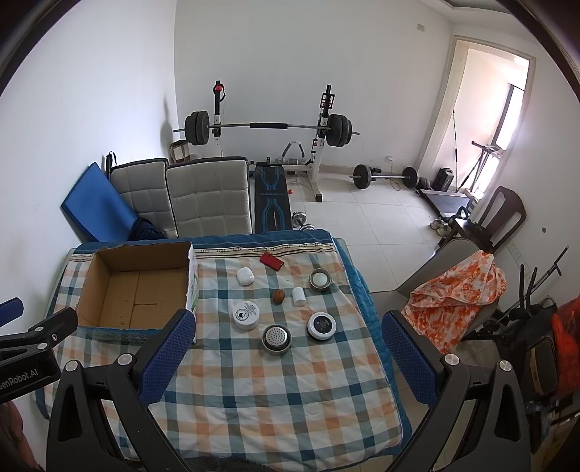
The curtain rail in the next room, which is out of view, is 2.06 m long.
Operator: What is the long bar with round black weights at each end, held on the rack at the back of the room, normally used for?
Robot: It's used for lifting weights to build strength.
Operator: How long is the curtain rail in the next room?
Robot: It's 2.06 m long.
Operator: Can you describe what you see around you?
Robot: I'm looking into a white-walled room with a bed or platform covered in a checked cloth, holding an open cardboard box and several small round items. Behind it are weights on a rack, with another barbell on the tiled floor. There's an opening on the right, with a dark chair nearby, and black gripper parts show at the bottom of the view.
Operator: In this image, is the white jar located at (x=245, y=315) over 40 cm away from the camera? (Y/N)
Robot: Y
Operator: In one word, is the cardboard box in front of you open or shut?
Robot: Open
